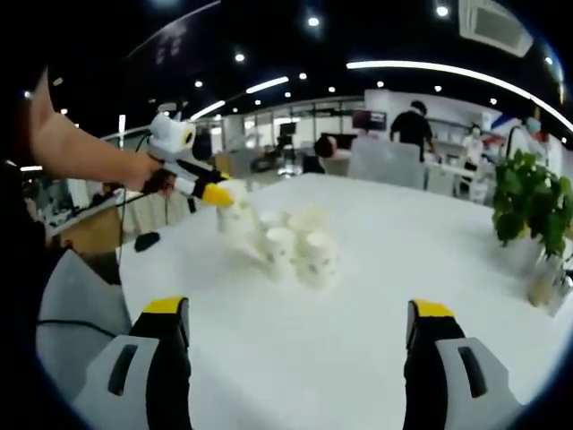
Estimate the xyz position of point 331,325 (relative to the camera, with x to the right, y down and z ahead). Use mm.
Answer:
(52, 155, 239)

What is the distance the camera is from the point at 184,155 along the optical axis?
0.28 m

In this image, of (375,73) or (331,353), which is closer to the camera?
(331,353)

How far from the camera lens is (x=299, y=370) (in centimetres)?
17.6

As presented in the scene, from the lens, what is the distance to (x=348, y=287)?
1.024 ft

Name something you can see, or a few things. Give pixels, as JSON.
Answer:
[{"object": "potted plant", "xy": [527, 202]}]

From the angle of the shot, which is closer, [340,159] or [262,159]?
[340,159]

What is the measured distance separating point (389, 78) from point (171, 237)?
210.80 inches

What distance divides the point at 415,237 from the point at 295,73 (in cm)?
471.6

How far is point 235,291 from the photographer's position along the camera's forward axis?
30.9 cm

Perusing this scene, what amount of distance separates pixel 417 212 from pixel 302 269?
0.53 meters

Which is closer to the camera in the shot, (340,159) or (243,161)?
(340,159)

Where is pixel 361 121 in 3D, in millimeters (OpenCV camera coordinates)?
(1035, -1529, 2607)

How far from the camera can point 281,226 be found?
1.259 feet

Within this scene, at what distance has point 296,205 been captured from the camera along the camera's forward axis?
706 mm

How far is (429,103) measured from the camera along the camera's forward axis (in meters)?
3.12

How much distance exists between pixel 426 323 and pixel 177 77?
15.367 feet

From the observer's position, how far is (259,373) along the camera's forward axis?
171mm
